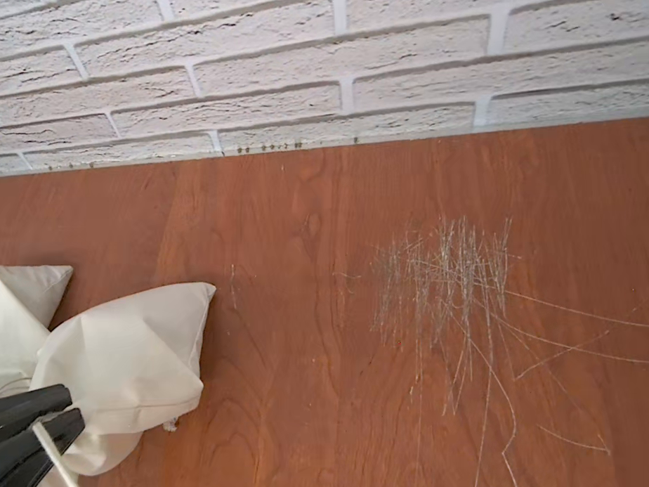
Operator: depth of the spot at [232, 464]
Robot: about 15.3 inches
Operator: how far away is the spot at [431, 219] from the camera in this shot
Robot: about 20.2 inches
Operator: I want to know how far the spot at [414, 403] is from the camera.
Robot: about 16.1 inches
